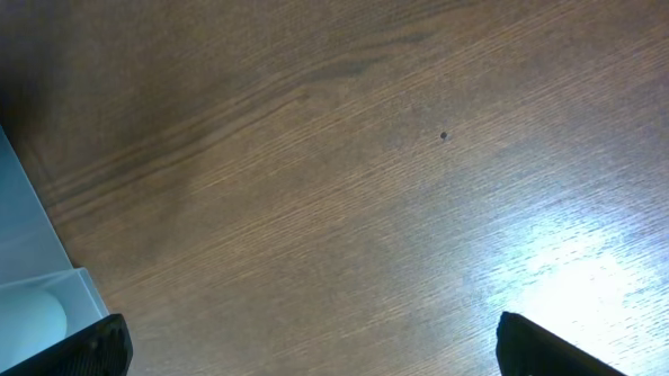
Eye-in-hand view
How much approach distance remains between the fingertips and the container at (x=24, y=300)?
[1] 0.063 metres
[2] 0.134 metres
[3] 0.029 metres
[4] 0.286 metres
2
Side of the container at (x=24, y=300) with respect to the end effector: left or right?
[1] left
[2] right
1
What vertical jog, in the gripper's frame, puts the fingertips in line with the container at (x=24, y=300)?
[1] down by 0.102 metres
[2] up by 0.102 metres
1
